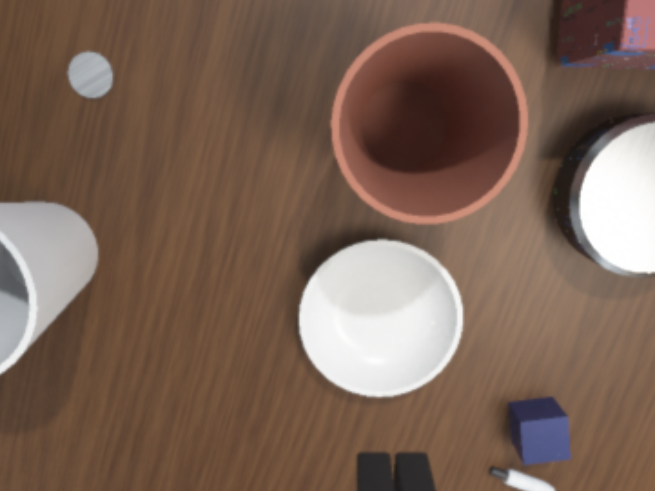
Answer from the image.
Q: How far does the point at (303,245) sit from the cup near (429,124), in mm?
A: The estimated distance from the point at (303,245) to the cup near (429,124) is 97 mm.
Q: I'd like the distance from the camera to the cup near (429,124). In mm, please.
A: The camera depth at the cup near (429,124) is 351 mm.
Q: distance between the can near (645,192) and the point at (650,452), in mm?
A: The direct distance between the can near (645,192) and the point at (650,452) works out to 172 mm.
